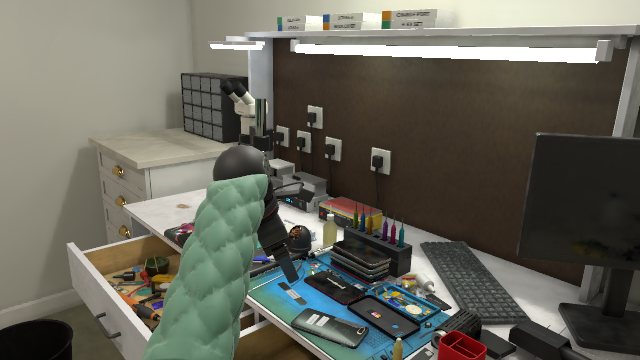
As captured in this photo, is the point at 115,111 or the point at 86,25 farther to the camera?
the point at 115,111

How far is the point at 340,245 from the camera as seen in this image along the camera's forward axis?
120.2 centimetres

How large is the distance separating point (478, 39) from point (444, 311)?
2.175 ft

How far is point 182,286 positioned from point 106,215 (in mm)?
2011

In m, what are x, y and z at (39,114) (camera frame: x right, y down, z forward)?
(-1.296, -0.303, 2.073)

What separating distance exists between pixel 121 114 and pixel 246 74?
0.716 m

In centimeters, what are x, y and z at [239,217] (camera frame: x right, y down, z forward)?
(-10.0, 4.7, 56.0)

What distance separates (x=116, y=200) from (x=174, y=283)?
170.5cm

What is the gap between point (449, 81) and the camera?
1.322m

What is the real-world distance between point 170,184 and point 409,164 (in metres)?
0.982

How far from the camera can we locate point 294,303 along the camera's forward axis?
3.419 feet

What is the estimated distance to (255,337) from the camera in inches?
39.98

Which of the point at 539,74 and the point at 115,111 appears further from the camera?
the point at 115,111

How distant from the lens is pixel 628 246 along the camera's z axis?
0.906 m

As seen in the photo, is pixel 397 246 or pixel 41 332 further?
pixel 41 332

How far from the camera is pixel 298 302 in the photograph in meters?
1.045

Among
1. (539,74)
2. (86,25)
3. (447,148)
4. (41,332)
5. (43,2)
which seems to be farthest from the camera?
(86,25)

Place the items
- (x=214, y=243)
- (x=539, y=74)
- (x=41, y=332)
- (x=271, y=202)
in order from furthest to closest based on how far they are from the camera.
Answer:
(x=41, y=332)
(x=539, y=74)
(x=271, y=202)
(x=214, y=243)

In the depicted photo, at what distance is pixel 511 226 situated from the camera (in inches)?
49.48

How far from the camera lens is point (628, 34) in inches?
34.70

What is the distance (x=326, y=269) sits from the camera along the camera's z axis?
120.6cm

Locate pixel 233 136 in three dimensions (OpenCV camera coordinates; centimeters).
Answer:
(-40.7, -20.5, 211.1)

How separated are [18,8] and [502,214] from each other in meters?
2.106
